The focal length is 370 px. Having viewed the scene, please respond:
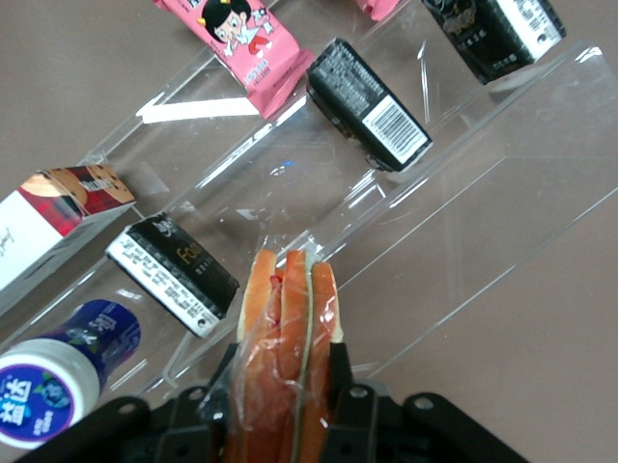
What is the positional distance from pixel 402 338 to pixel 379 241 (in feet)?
0.33

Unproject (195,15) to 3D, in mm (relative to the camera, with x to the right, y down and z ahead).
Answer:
(-81, -150, 255)

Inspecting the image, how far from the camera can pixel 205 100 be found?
327 mm

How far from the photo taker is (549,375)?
383mm

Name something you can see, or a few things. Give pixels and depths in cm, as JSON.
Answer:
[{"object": "sandwich", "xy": [287, 338], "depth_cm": 13.5}]

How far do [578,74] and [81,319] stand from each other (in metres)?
0.32

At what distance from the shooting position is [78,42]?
0.32 m

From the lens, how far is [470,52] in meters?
0.22

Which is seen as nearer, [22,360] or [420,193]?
[22,360]

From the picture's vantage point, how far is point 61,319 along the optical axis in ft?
1.14

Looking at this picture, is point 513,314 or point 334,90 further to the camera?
point 513,314

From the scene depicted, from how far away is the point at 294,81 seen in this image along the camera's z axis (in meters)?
0.28

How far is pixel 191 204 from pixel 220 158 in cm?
5.0

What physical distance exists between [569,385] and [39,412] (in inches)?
18.08

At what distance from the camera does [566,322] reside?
374 millimetres

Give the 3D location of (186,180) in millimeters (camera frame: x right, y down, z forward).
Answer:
(-115, -47, 339)

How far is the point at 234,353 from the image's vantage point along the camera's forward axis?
13.6 centimetres

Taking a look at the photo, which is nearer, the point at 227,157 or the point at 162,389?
the point at 162,389
